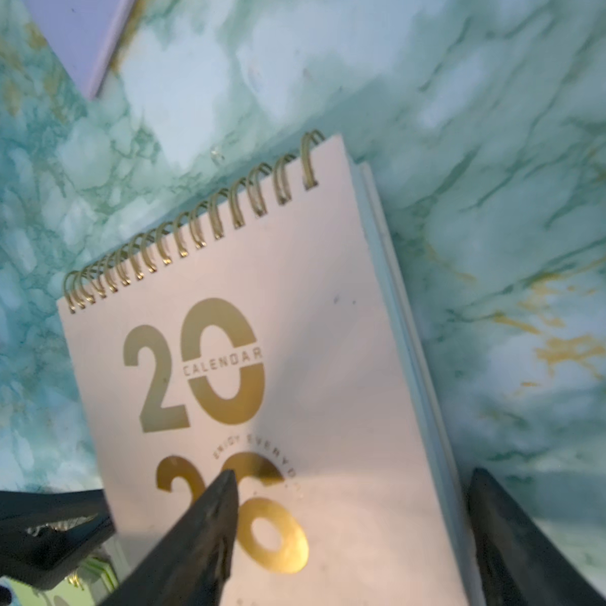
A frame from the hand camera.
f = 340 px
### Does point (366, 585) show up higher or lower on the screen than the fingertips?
lower

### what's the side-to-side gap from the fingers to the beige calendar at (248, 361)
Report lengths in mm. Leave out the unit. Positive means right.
-30

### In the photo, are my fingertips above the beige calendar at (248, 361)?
no

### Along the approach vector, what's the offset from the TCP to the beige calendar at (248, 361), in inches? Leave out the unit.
0.9

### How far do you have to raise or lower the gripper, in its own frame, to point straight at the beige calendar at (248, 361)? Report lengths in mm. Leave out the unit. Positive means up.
23

